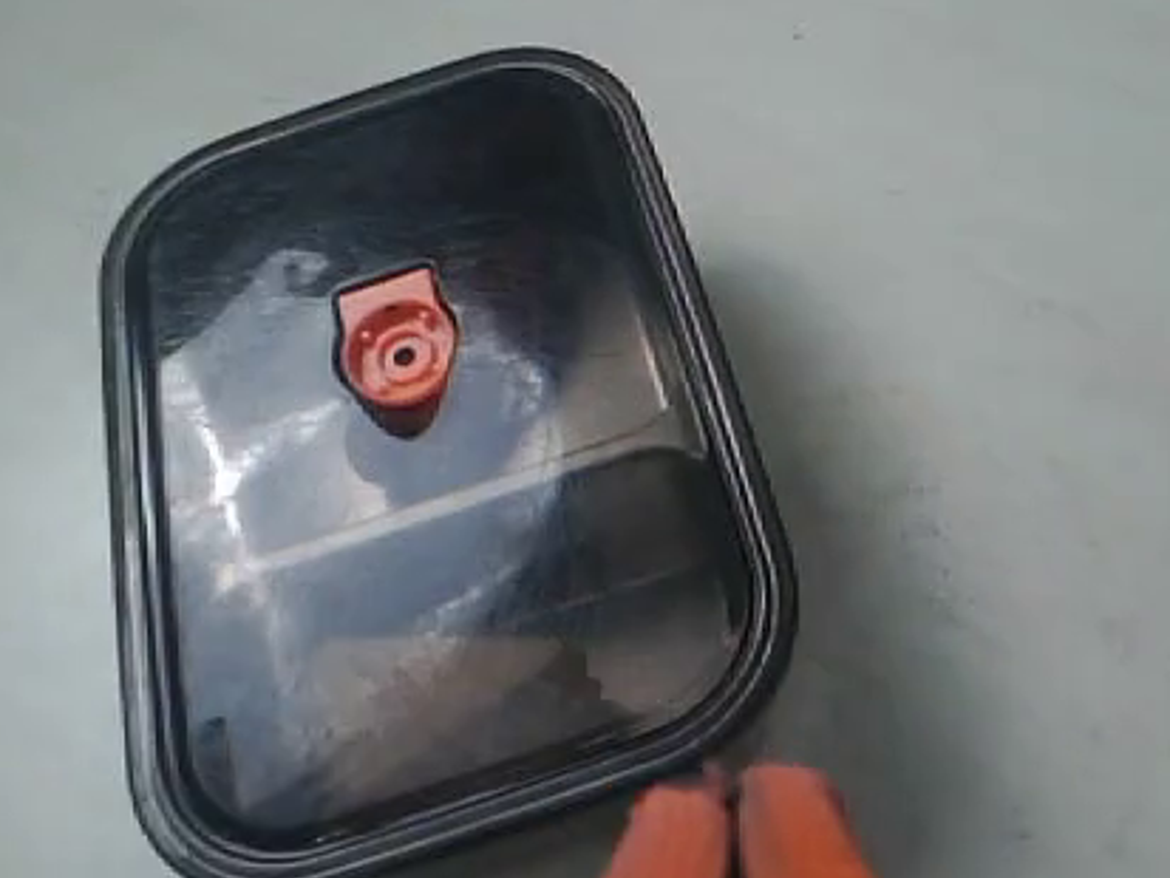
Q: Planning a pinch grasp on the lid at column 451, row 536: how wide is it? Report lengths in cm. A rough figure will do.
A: Somewhere near 15 cm.
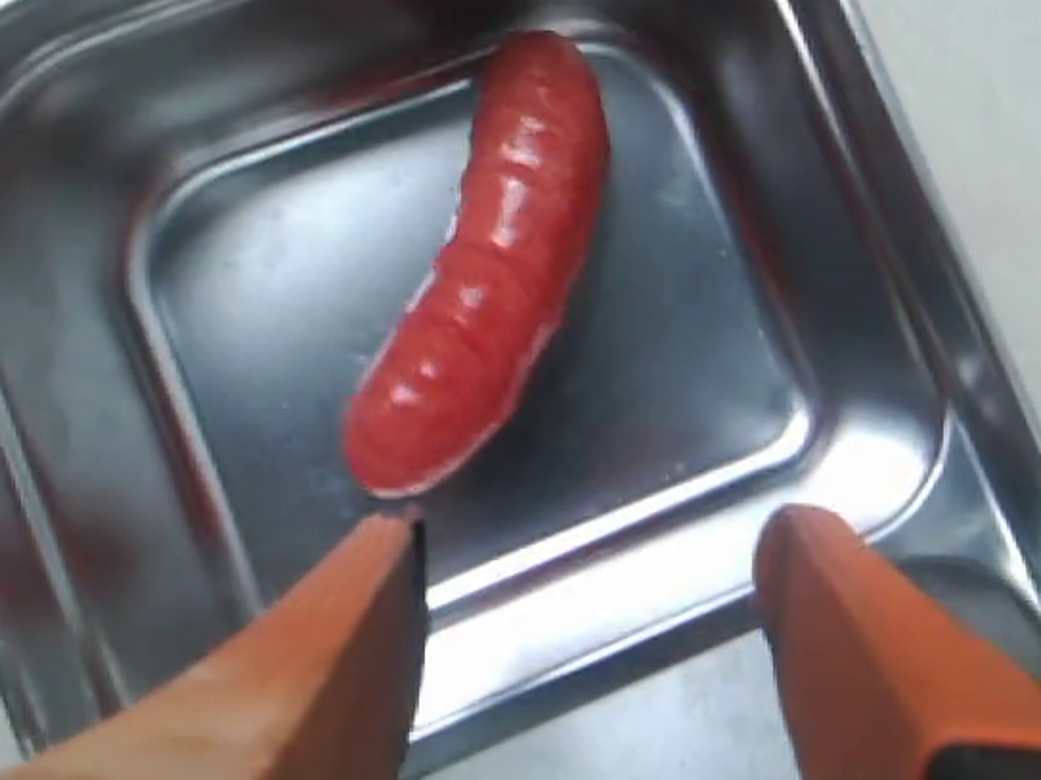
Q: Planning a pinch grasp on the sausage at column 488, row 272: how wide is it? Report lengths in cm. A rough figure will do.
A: Somewhere near 3 cm.
